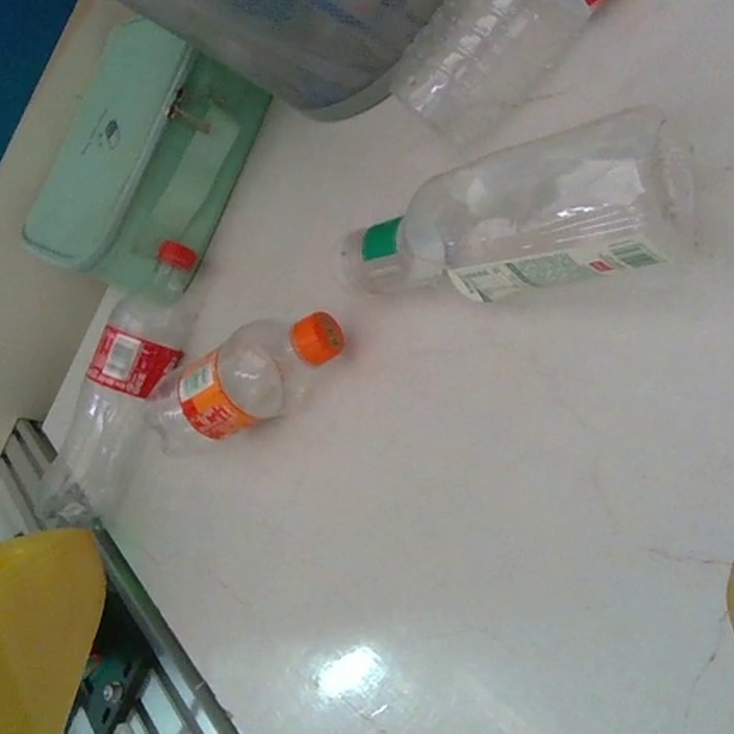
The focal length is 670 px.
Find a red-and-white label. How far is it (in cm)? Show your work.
Position in the image: (130, 362)
Opposite edges: (124, 391), (143, 338)
Apparent size = sqrt((143 - 124)^2 + (391 - 338)^2) = 56 px
Actual size: about 4.4 cm
Distance from the camera = focal length * actual size / apparent size = 670 * 4.4 / 56 = 52.6 cm
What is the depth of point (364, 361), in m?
0.423
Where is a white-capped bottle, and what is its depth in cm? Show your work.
Position in the image: (589, 200)
Opposite edges: (501, 151), (533, 287)
Apparent size = sqrt((533 - 501)^2 + (287 - 151)^2) = 140 px
Actual size: about 6.6 cm
Distance from the camera = focal length * actual size / apparent size = 670 * 6.6 / 140 = 31.6 cm
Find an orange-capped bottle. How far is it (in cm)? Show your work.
Position in the image: (248, 383)
Opposite edges: (223, 345), (271, 418)
Apparent size = sqrt((271 - 223)^2 + (418 - 345)^2) = 87 px
Actual size: about 5.6 cm
Distance from the camera = focal length * actual size / apparent size = 670 * 5.6 / 87 = 43.1 cm
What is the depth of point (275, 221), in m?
0.541
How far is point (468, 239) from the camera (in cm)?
32.6
